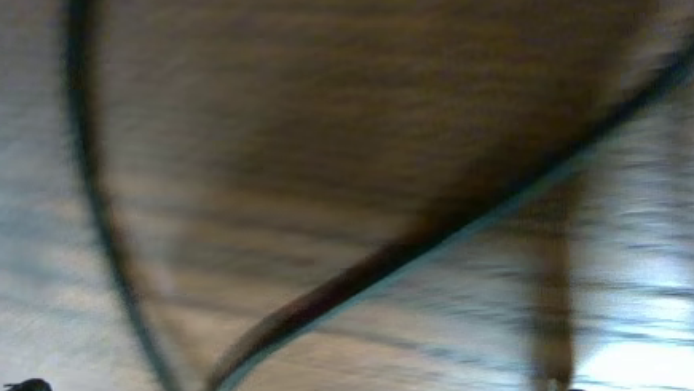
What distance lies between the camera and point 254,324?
104 millimetres

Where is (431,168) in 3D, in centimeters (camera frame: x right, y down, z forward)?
(1.4, -0.4, 8.8)

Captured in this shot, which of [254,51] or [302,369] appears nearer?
[254,51]

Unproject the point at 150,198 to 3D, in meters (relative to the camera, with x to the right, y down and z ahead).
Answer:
(-0.038, 0.001, 0.097)

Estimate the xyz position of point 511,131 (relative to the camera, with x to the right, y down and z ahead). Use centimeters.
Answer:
(2.6, -1.0, 8.4)

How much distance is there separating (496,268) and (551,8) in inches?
1.67

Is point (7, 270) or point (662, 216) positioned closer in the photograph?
point (662, 216)

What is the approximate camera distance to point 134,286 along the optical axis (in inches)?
4.11

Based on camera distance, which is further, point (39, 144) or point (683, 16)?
point (39, 144)

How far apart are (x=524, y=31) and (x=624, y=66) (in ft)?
0.050

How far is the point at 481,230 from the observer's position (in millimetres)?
90

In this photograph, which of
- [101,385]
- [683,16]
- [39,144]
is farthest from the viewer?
[101,385]

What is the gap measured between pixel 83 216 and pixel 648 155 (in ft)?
0.331

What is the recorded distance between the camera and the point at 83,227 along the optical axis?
101mm

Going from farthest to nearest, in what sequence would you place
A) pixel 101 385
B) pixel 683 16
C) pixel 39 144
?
pixel 101 385 → pixel 39 144 → pixel 683 16

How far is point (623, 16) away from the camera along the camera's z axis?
0.250 feet

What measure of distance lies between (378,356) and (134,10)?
0.077 m

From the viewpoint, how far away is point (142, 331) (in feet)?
0.356

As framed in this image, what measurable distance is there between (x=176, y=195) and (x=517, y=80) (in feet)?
0.204

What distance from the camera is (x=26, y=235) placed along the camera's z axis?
0.104 metres

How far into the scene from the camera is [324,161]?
89 millimetres

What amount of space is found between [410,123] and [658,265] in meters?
0.047

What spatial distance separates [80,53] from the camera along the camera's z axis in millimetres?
88
